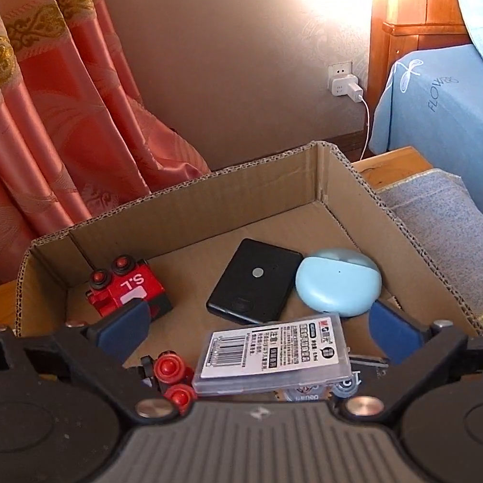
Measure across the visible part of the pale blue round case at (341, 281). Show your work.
Actual span ≈ 5.9 cm
Edge pixels: (296, 271), (380, 291)
Apparent span = √((380 - 296)² + (291 - 271)²) = 86 px
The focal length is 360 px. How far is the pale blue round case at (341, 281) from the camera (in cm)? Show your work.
Distance = focal length × actual span / apparent span = 360 × 5.9 / 86 = 24.7 cm
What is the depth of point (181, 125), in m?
0.95
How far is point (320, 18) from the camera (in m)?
0.89
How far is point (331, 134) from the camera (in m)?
1.18
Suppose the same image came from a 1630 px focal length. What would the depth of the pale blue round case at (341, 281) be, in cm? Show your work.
Distance = focal length × actual span / apparent span = 1630 × 5.9 / 86 = 111.8 cm
